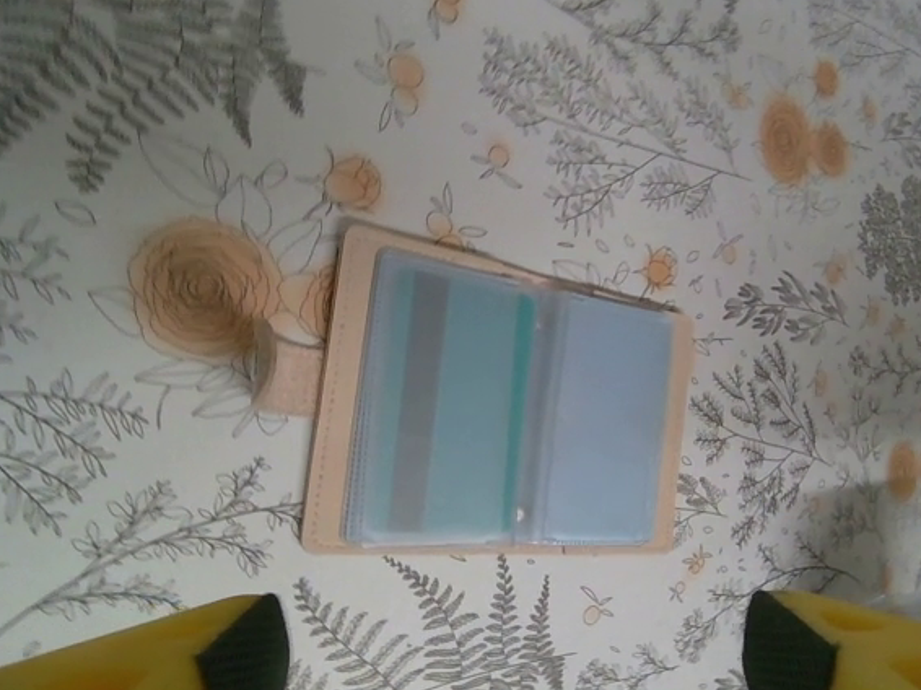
How wide does the wallet at (503, 404) measure? Use m.
about 0.104 m
